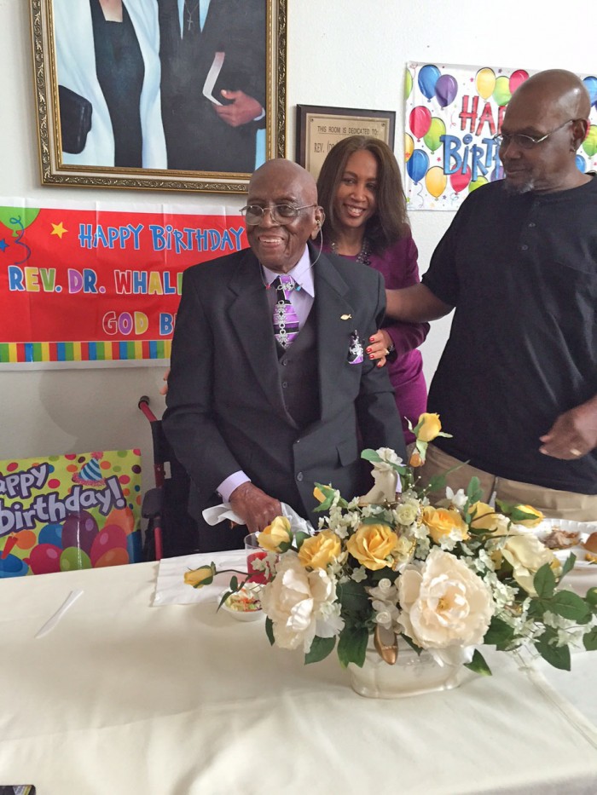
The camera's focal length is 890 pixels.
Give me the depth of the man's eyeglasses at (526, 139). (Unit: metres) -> around 1.76 m
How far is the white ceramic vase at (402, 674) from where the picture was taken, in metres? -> around 1.25 m
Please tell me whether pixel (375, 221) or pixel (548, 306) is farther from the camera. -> pixel (375, 221)
